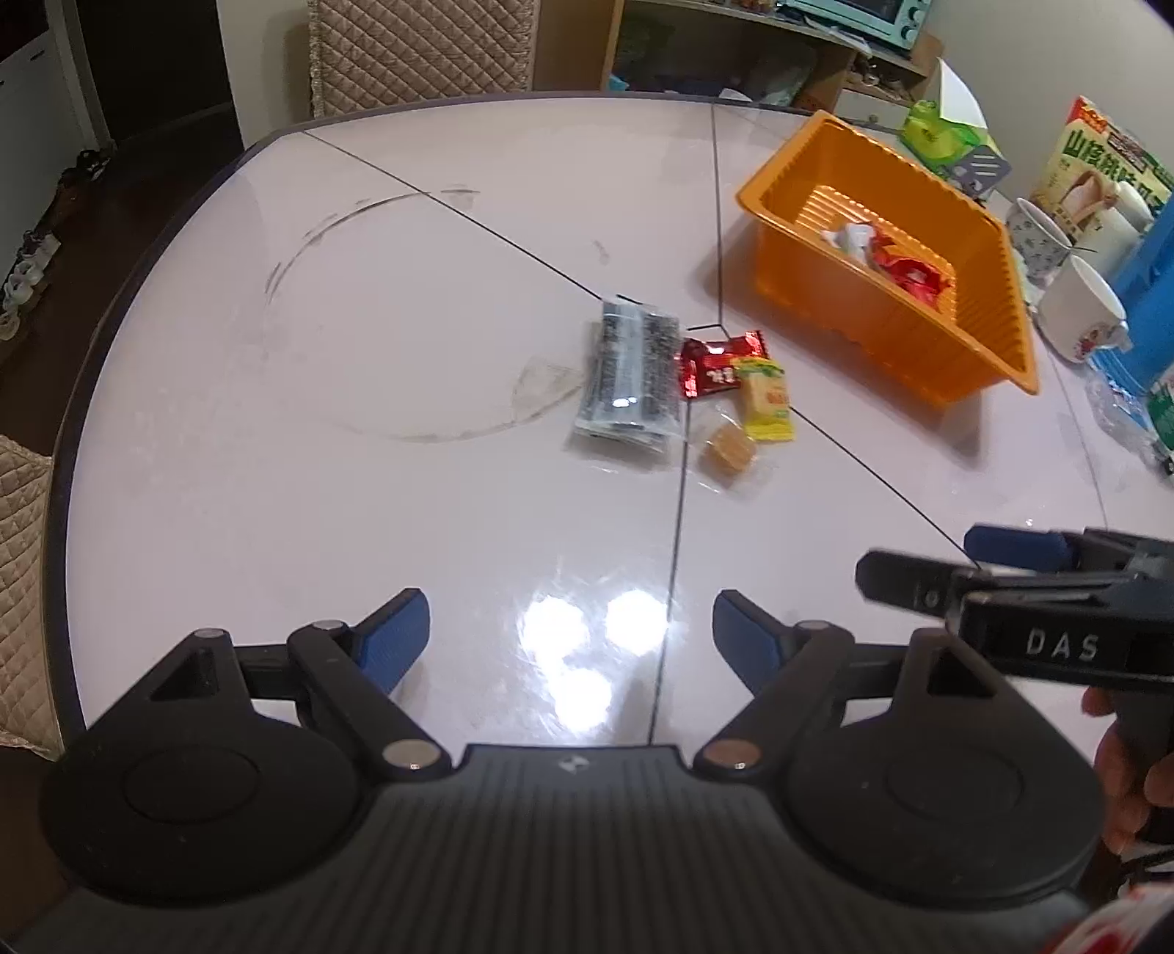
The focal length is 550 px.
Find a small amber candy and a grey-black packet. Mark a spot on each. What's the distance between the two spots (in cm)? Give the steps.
Small amber candy: at (731, 448), depth ≈ 24.6 cm
Grey-black packet: at (632, 379), depth ≈ 24.8 cm
Gap across the image ≈ 5.6 cm
Depth gap = 24.8 − 24.6 = 0.2 cm
Total distance = √(gap across the image² + depth gap²) = √(5.6² + 0.2²) = 5.6 cm
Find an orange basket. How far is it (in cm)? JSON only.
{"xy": [954, 346], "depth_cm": 25.7}
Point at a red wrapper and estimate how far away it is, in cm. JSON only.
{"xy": [716, 364], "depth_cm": 27.2}
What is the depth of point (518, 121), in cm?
42.0
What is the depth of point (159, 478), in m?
0.217
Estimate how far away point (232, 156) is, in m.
1.585
